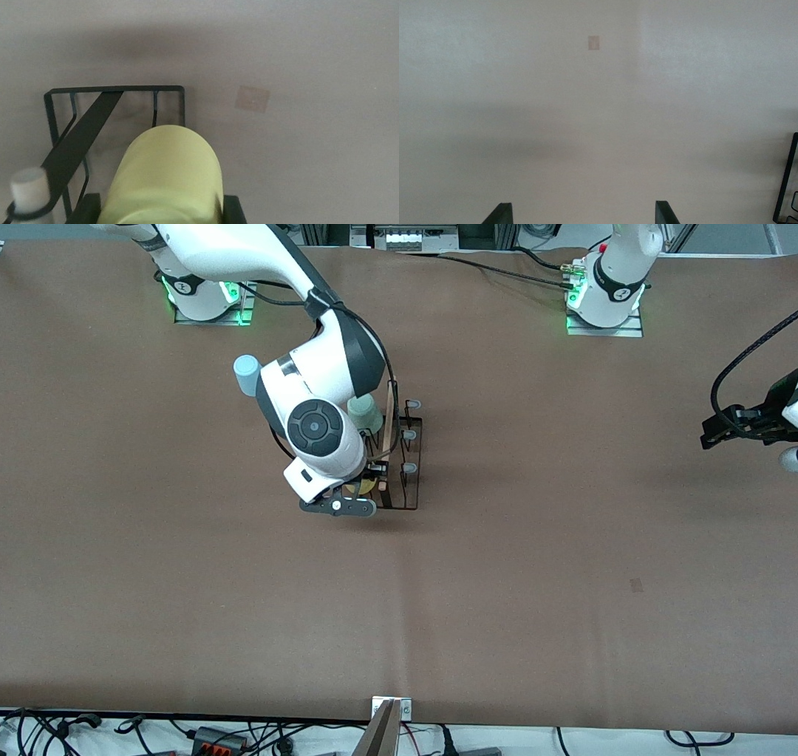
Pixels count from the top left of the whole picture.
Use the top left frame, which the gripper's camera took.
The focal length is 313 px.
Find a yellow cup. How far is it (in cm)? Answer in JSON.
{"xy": [161, 208], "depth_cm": 12.7}
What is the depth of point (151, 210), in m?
0.13
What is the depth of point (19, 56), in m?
0.29
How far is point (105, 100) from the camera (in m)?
0.27
